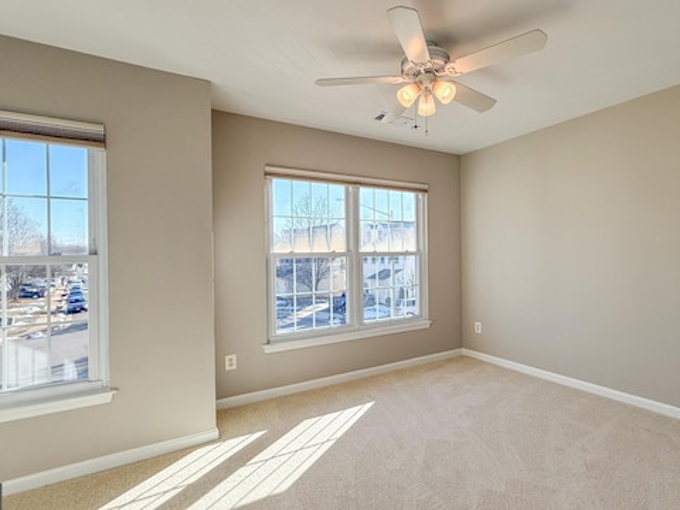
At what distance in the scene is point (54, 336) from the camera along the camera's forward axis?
237 cm

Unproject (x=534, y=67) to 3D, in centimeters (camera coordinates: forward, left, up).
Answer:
(236, -125, 120)

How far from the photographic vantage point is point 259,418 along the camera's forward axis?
2.98 metres

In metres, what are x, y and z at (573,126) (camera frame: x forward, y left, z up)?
(3.27, -2.09, 1.15)

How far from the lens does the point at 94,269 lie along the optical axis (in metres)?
2.43

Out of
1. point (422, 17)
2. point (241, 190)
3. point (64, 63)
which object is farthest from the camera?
point (241, 190)

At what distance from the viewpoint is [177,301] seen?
2.58m

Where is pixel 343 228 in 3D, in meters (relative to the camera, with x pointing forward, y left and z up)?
(3.84, -0.05, 0.26)

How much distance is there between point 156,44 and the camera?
7.42 feet

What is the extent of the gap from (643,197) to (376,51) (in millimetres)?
2346

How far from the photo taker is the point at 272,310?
3469mm

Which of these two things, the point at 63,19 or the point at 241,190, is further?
the point at 241,190

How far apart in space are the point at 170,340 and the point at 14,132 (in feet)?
4.62

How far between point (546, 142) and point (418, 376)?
8.46 feet

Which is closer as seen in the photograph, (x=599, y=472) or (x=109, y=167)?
(x=599, y=472)

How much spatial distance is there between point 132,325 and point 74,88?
1.41 m

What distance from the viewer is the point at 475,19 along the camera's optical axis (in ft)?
6.20

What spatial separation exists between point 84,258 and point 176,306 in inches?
22.7

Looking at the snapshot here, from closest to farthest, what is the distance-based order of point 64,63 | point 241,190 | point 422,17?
point 422,17
point 64,63
point 241,190

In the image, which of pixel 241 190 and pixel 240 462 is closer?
pixel 240 462

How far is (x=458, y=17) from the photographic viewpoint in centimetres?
188

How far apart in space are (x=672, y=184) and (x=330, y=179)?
273cm

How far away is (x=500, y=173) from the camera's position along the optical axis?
398cm
